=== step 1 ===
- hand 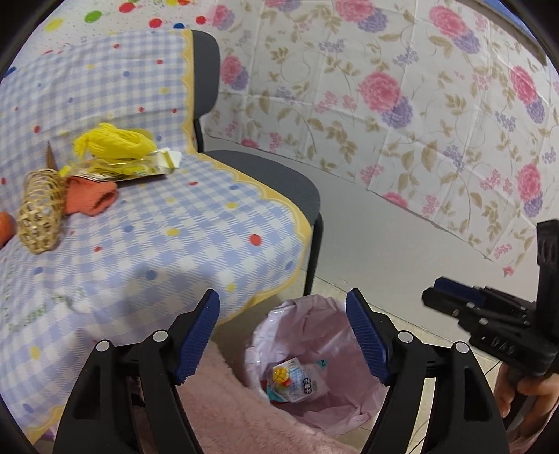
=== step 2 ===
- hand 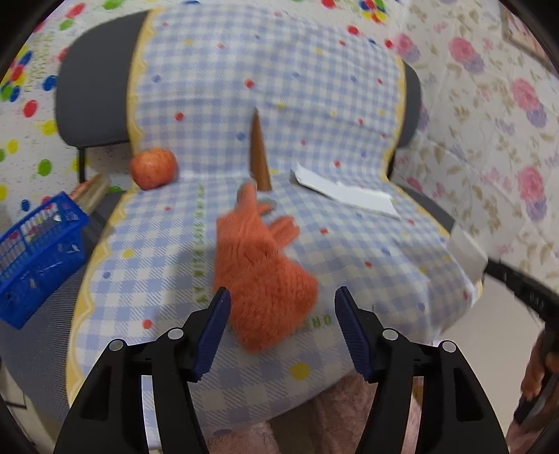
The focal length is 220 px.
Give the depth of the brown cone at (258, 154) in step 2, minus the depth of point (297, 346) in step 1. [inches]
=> -5.3 inches.
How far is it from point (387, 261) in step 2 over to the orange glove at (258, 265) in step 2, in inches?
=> Approximately 6.8 inches.
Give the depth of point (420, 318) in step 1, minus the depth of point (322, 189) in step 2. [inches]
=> 12.2 inches.
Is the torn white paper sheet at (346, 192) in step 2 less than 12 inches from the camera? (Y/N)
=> N.
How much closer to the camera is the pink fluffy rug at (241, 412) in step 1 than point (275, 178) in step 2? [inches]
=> 8.5 inches.
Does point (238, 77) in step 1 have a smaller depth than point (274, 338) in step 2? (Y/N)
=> N.
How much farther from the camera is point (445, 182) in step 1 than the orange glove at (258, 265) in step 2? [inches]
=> 10.5 inches.
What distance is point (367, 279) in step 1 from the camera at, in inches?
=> Approximately 27.9 inches.
